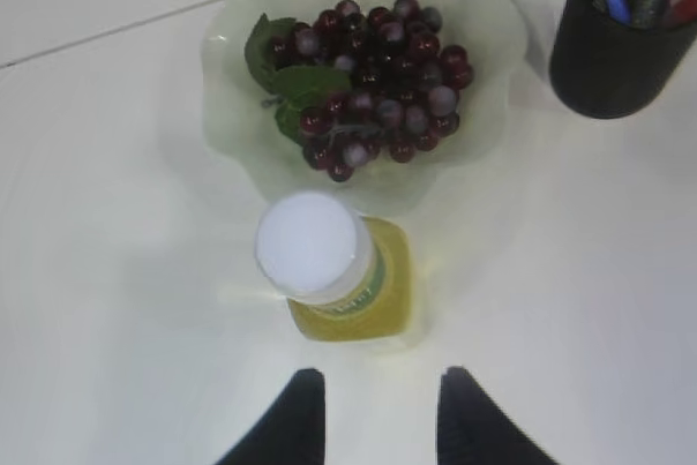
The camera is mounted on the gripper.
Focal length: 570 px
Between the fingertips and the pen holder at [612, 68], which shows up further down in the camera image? The fingertips
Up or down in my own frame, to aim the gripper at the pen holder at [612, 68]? Up
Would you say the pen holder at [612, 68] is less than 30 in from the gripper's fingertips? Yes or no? Yes
